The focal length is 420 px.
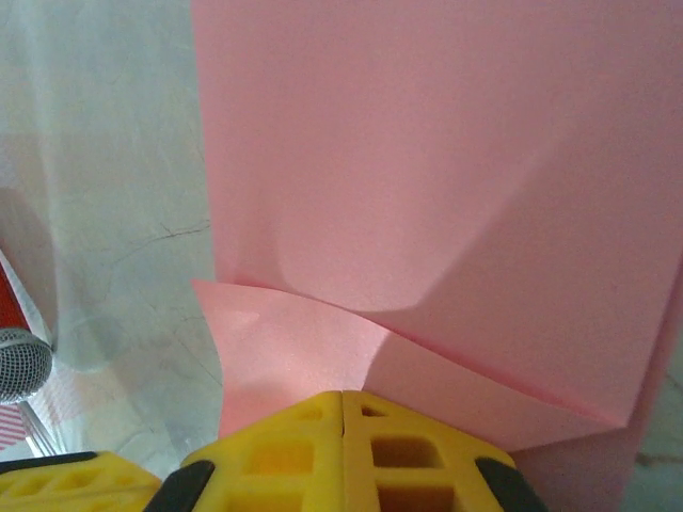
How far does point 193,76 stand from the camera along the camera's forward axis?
10.4cm

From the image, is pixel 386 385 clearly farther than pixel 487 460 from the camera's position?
Yes

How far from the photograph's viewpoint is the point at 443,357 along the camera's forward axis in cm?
7.2

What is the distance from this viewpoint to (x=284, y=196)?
0.091 meters

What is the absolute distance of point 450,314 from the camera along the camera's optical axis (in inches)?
2.74

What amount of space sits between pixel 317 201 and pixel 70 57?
0.135m

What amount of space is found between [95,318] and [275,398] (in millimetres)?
148

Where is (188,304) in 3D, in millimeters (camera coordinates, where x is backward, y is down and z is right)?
(-137, 15, -48)

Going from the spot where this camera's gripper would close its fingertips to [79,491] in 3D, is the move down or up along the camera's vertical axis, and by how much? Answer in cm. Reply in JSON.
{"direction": "down", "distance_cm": 2.7}

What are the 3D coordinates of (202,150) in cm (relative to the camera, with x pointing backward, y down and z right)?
(-11.0, -2.8, -3.5)

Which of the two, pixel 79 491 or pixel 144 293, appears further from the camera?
pixel 144 293

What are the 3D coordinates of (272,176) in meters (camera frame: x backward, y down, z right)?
(-0.093, -0.018, -0.014)

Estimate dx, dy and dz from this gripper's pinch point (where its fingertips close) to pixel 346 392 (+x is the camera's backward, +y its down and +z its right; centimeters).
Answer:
(0.3, -0.6, 0.1)

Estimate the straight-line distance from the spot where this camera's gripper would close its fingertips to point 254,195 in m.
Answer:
0.054

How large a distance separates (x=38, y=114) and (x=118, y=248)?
91 millimetres

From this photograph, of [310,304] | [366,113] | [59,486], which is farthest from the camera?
[59,486]

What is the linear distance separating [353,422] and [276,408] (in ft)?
0.146

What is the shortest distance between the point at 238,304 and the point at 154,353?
0.077 meters

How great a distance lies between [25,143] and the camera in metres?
0.228

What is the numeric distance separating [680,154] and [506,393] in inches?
1.59

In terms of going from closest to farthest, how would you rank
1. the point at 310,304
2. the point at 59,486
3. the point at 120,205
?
the point at 310,304
the point at 59,486
the point at 120,205

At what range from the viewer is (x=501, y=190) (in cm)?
6.0

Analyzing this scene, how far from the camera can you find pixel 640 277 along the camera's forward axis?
0.051m

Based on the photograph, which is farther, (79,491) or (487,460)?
(79,491)

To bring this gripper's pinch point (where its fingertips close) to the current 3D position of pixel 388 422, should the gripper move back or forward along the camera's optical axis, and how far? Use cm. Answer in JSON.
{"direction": "back", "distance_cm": 1.8}

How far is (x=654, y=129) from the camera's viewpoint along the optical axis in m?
0.046

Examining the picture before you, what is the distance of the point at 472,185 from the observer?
0.205 ft
